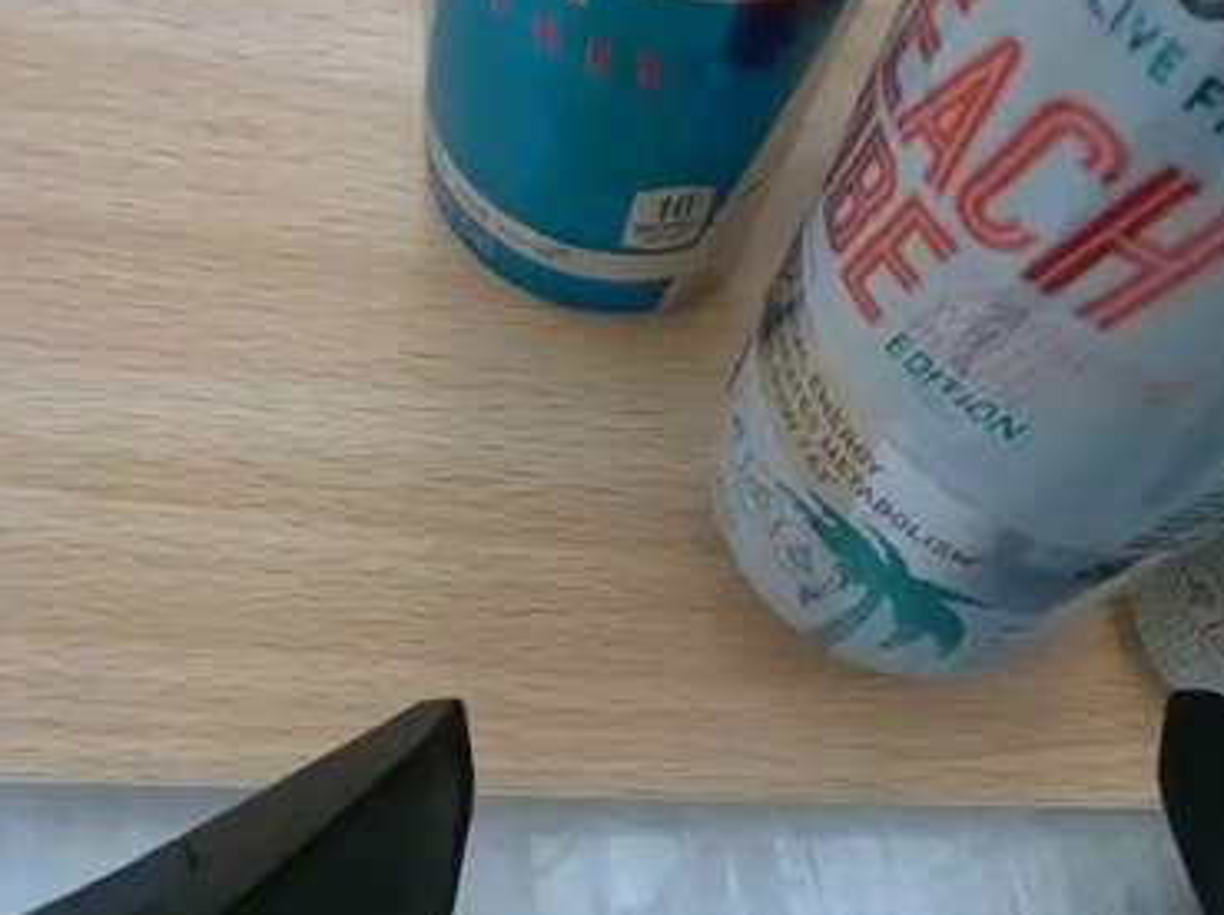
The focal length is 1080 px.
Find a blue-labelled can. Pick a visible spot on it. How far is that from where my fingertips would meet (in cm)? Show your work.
Where the fingertips would meet: pixel (813, 761), depth ~ 10.9 cm
Blue-labelled can: pixel (618, 87), depth ~ 12.0 cm
Forward = object depth - fingertip depth = 12.0 - 10.9 = 1.1 cm
Right of the fingertips ~ -2.1 cm
Down from the fingertips ~ -7.3 cm
Straight-line distance = sqrt(forward**2 + right**2 + down**2) = sqrt(1.1**2 + (-2.1)**2 + (-7.3)**2) = 7.7 cm
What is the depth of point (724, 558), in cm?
16.0
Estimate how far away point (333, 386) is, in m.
0.154
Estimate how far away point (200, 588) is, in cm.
14.2
